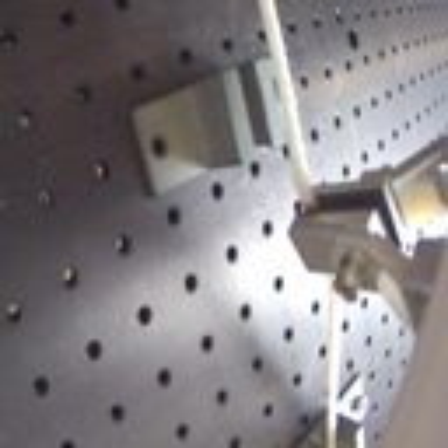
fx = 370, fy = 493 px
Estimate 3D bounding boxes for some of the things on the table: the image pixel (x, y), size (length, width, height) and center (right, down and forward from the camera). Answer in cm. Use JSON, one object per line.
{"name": "gray metal bracket", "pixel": [222, 120], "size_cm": [5.5, 2.9, 3.0], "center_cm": [-0.6, -3.1, 15.3]}

